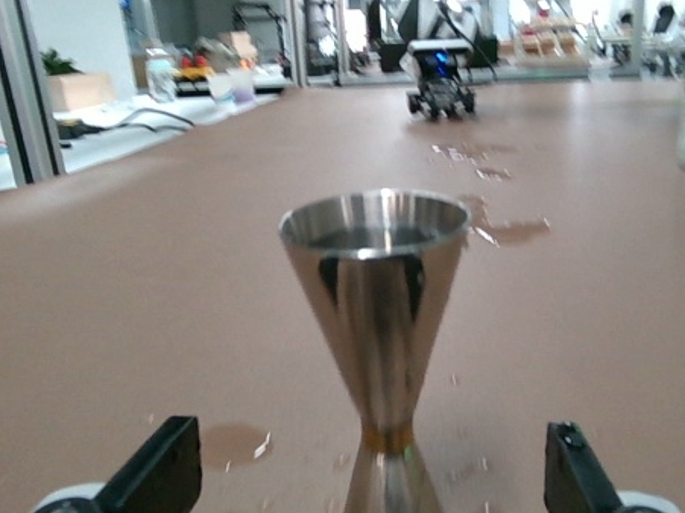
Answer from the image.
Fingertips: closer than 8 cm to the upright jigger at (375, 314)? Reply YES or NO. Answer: YES
